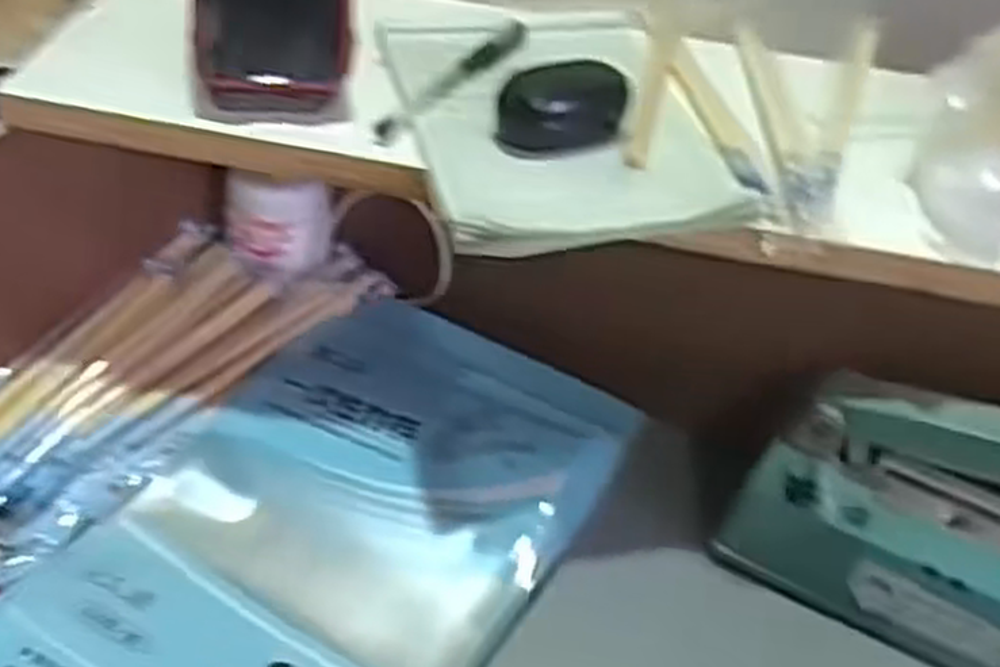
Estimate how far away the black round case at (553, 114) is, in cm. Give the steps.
Opposite edges: (497, 118), (628, 97)
Real size parallel to the image plane ≈ 6.6 cm
Apparent size = √((628 − 497)² + (118 − 97)²) = 133 px
Focal length ≈ 1070 px
Distance = focal length × real size / apparent size = 1070 × 6.6 / 133 = 53.1 cm
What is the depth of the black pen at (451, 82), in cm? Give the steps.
Opposite edges: (375, 138), (525, 26)
Real size parallel to the image plane ≈ 9.9 cm
Apparent size = √((525 − 375)² + (138 − 26)²) = 187 px
Distance = focal length × real size / apparent size = 1070 × 9.9 / 187 = 56.6 cm
